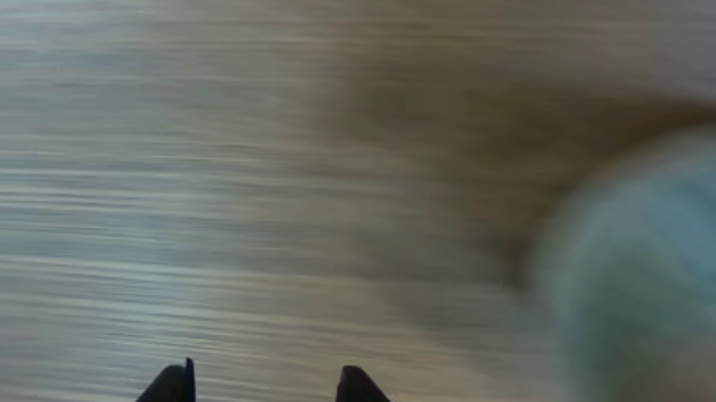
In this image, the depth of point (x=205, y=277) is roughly 142 mm.
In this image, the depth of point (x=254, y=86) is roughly 118 mm.
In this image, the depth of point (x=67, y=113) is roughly 122 mm.
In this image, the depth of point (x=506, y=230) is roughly 132 mm.
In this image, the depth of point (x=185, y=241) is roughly 137 mm.
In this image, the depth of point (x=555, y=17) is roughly 111 mm.
